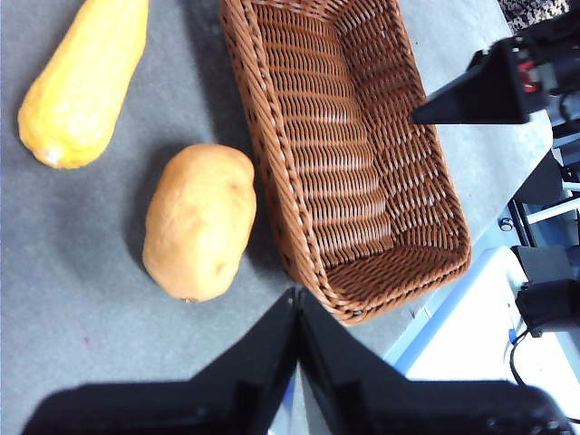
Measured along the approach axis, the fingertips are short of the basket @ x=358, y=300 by 11 cm.
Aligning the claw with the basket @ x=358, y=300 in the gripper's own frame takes 4 cm right and 7 cm down.
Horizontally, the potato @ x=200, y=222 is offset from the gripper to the left.
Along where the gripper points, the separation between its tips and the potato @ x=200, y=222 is 9 cm.
